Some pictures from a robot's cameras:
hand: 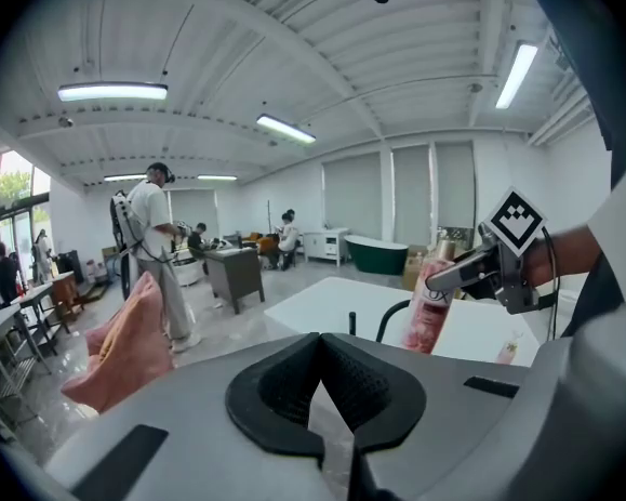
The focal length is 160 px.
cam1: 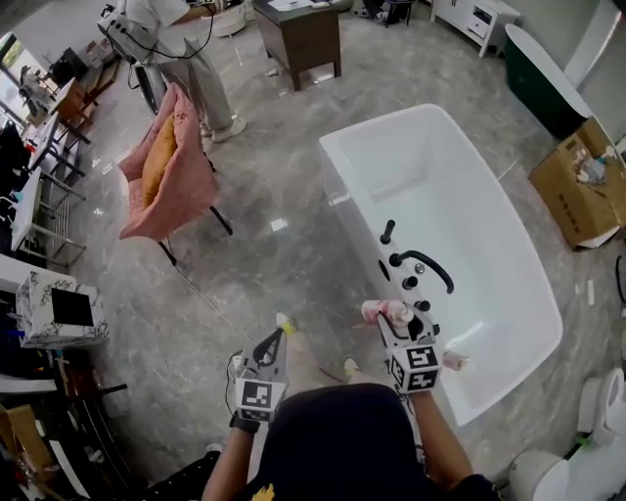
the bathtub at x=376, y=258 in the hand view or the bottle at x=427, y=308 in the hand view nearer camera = the bottle
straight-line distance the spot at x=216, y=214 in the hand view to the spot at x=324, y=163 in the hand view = 4.39m
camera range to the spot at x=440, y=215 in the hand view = 2.85m
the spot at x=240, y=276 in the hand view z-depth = 2.01m
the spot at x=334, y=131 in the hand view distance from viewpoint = 3.21m
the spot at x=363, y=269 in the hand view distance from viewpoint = 3.32m
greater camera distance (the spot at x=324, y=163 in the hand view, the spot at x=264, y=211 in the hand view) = the spot at x=264, y=211 in the hand view
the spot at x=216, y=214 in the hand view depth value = 5.72m
